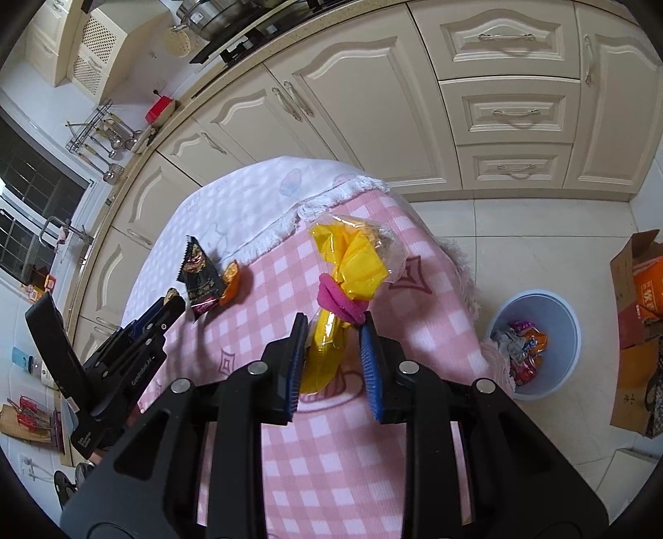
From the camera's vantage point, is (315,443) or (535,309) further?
(535,309)

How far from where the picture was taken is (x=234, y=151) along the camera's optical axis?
914 mm

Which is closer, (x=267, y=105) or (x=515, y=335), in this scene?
(x=515, y=335)

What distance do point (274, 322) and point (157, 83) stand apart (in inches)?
75.74

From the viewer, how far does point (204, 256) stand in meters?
0.230

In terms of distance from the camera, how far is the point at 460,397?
68 millimetres

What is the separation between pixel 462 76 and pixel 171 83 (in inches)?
66.22

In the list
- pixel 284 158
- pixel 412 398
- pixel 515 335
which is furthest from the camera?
pixel 515 335

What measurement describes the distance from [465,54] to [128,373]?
0.739 m

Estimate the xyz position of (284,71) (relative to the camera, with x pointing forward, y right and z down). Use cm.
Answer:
(55.3, -13.1, -49.5)

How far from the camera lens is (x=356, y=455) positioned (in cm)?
10.7

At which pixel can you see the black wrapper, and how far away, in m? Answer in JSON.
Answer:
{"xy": [199, 278], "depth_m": 0.221}

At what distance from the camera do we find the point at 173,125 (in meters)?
0.792

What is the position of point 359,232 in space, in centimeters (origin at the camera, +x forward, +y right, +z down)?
(11.1, 1.1, -1.0)

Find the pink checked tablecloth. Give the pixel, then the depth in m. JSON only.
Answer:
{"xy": [290, 435], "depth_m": 0.129}

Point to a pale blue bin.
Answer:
(570,332)

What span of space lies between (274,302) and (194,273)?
0.103m

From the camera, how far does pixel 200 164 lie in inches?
40.54

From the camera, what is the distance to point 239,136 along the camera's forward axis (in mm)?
826

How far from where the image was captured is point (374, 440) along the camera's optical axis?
107 mm
